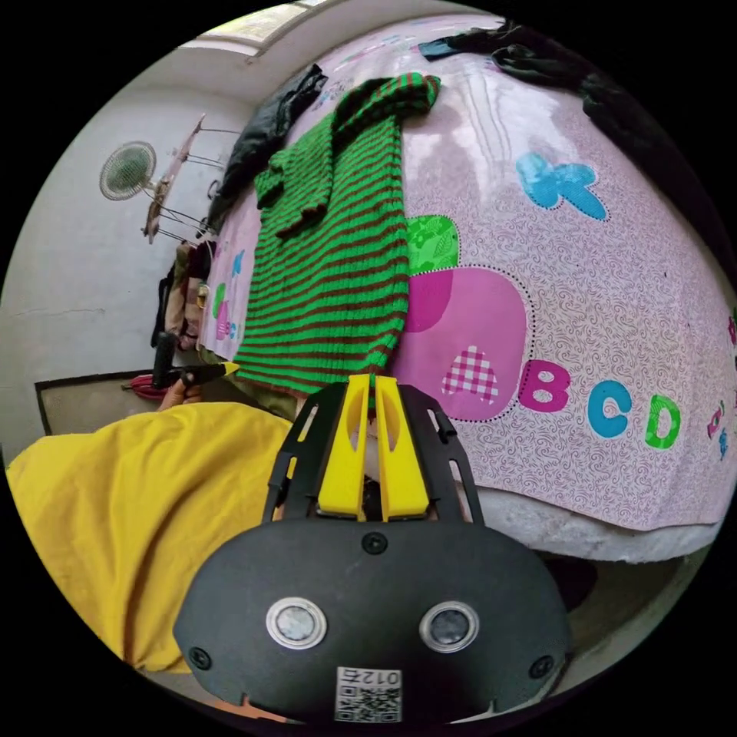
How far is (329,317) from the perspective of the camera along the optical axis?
0.217 meters

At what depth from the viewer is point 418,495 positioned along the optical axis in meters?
0.061

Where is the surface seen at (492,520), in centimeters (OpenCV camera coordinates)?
(10.1, 11.9, 13.7)

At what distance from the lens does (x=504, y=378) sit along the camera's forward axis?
0.434 feet

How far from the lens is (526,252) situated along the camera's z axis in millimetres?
114

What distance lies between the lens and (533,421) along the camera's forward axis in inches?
4.80

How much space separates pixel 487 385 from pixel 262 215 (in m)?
0.497

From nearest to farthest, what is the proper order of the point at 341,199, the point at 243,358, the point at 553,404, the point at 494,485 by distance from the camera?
the point at 553,404
the point at 494,485
the point at 341,199
the point at 243,358

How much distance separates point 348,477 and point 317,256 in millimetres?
253

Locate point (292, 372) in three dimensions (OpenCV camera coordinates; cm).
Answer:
(-10.1, -0.4, 26.9)

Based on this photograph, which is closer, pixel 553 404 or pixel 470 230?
pixel 553 404

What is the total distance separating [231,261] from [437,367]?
2.101 feet

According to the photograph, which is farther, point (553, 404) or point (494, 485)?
point (494, 485)

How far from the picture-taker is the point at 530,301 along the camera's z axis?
0.387 ft

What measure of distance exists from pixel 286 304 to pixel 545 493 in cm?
35.5

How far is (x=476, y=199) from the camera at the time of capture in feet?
0.420

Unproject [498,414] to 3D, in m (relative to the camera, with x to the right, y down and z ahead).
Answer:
(0.091, 0.027, 0.135)

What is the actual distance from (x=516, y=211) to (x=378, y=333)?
154mm

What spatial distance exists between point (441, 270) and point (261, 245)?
365 millimetres

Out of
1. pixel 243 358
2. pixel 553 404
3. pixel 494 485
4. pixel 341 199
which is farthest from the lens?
pixel 243 358

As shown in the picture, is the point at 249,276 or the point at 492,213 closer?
the point at 492,213

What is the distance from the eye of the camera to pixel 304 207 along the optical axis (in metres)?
0.239

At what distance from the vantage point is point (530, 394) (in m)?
0.123
